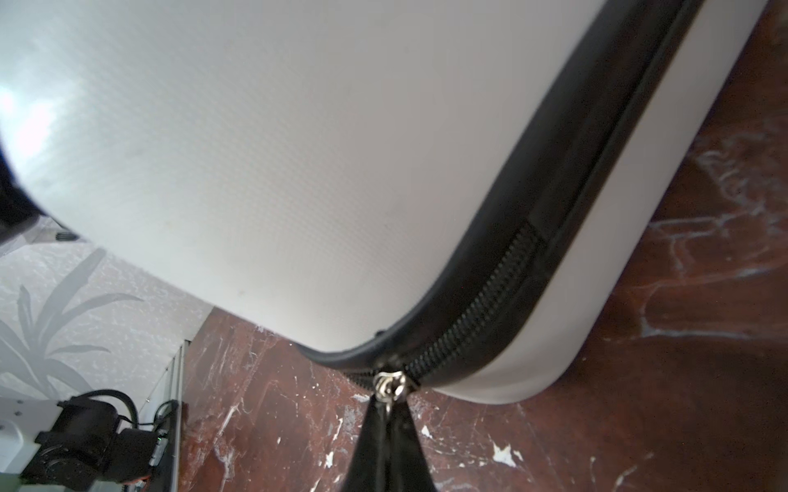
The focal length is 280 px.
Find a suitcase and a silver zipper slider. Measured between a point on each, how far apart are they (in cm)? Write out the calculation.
Suitcase: pixel (392, 175), depth ≈ 5.2 cm
Silver zipper slider: pixel (392, 385), depth ≈ 8.2 cm
Gap across the image ≈ 5.1 cm
Depth gap = 8.2 − 5.2 = 3.0 cm
Total distance = √(gap across the image² + depth gap²) = √(5.1² + 3.0²) = 5.9 cm
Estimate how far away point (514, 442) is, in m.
0.146
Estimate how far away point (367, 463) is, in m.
0.064
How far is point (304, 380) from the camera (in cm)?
29.5
